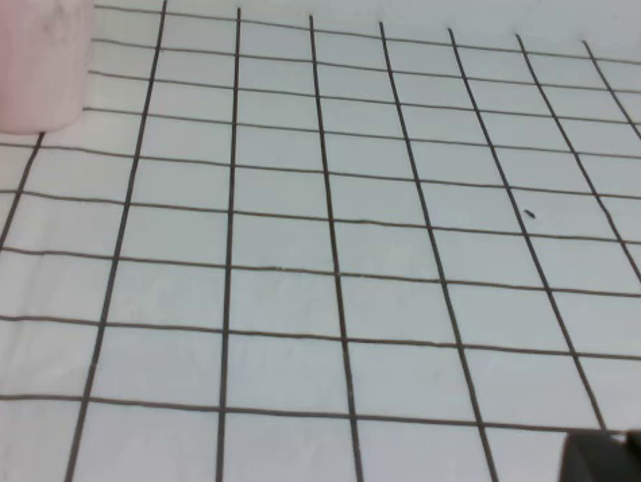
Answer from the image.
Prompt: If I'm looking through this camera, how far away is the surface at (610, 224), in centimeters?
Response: The camera is 45 cm from the surface at (610, 224).

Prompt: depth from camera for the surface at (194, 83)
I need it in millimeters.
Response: Close to 490 mm.

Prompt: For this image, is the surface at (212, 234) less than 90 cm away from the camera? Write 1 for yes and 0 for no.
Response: 1

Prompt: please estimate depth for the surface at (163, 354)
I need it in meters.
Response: Looks like 0.33 m.

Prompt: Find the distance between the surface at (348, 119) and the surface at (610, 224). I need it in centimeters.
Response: Best guess: 16 cm.

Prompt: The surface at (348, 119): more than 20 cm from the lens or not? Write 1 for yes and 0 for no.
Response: 1

